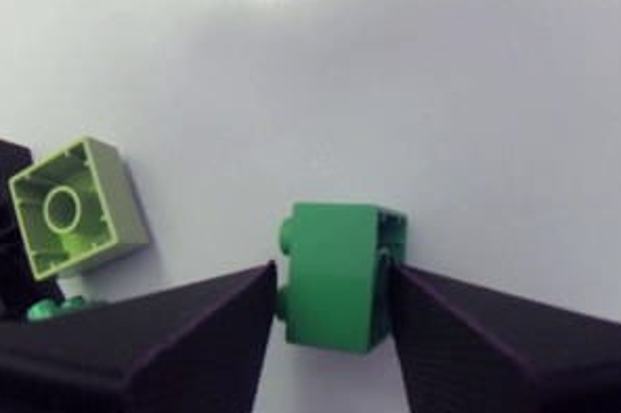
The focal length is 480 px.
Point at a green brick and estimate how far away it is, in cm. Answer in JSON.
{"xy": [349, 263], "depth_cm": 9.8}
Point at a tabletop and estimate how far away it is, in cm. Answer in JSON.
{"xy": [521, 80], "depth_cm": 13.5}
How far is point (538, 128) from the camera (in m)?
0.132
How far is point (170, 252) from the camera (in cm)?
13.3
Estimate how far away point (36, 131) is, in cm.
14.5
